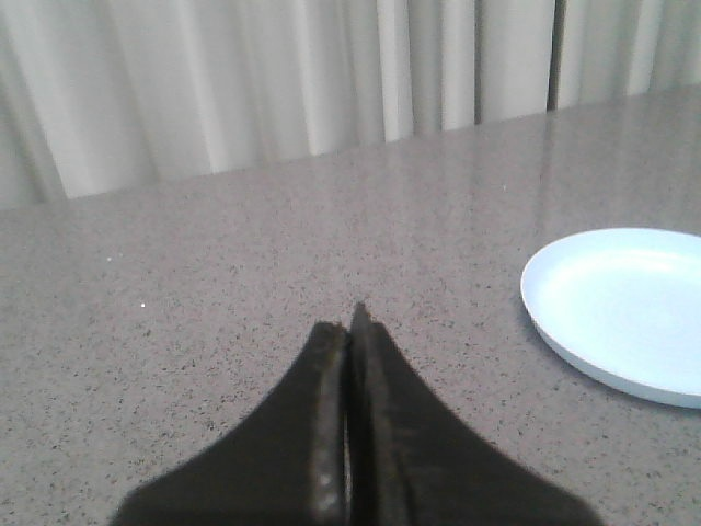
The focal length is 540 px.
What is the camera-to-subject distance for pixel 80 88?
2.071 ft

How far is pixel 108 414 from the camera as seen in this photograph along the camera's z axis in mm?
350

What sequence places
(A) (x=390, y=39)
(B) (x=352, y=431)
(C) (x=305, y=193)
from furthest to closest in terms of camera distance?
1. (A) (x=390, y=39)
2. (C) (x=305, y=193)
3. (B) (x=352, y=431)

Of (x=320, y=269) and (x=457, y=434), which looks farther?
(x=320, y=269)

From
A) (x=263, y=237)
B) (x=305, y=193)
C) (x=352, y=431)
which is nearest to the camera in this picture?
(x=352, y=431)

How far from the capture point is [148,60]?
0.650m

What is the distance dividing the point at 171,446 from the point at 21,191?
0.514 meters

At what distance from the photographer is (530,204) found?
54.6 cm

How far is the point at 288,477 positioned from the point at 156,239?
0.539m

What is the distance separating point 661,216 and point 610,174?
101 millimetres

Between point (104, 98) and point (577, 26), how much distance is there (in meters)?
0.627

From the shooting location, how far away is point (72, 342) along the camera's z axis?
1.386 feet

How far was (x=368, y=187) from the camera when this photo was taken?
0.623 meters

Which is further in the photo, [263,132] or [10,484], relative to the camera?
[263,132]

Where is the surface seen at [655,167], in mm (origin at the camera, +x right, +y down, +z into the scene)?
(332, -78, 592)

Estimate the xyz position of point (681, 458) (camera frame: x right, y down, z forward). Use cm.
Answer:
(17.2, 11.5, 28.2)

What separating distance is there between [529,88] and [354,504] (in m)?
0.766

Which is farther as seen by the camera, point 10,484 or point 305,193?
point 305,193

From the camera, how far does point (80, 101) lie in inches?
25.05

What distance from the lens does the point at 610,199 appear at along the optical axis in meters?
0.535

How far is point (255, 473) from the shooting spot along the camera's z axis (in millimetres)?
64

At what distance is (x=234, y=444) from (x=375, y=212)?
0.501 meters

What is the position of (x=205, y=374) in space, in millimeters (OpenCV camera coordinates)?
(-101, 94, 374)
